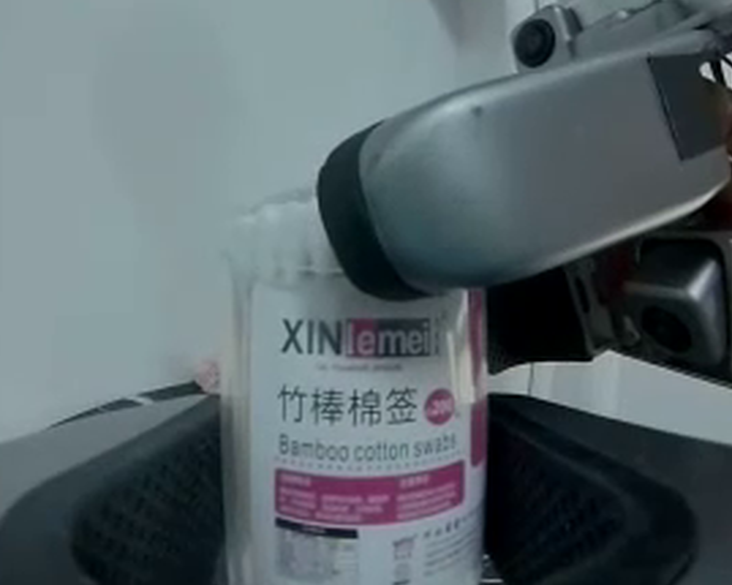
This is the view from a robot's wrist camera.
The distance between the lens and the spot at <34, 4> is 41.7cm.
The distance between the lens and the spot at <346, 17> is 87.6cm.
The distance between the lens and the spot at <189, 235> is 69.7cm.
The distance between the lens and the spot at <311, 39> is 81.3cm.
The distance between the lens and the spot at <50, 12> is 43.8cm.
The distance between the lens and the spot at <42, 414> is 55.8cm.
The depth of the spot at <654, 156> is 5.5cm.
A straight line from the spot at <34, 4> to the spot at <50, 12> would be 2.9cm long.
